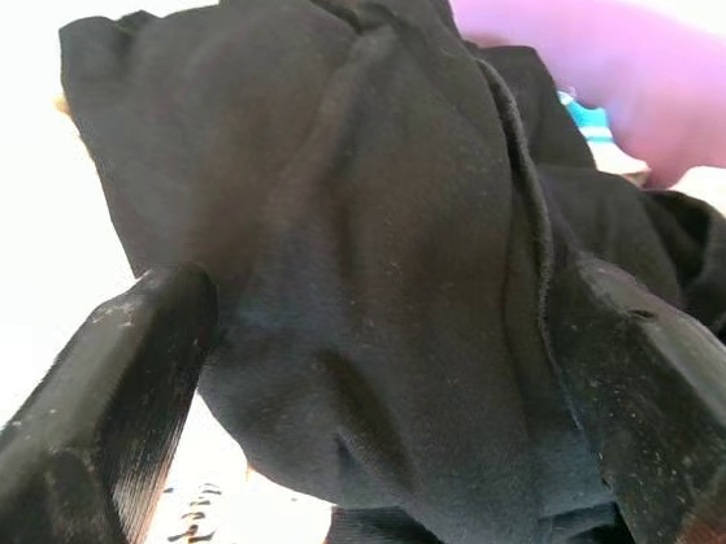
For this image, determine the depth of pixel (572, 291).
3.6 inches
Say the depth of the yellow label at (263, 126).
I don't see the yellow label anywhere in the frame.
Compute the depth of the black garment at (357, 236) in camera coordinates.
3.9 inches
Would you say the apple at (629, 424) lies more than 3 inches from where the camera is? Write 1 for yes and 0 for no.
The camera can't see the apple from here.
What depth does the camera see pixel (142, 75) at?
5.0 inches
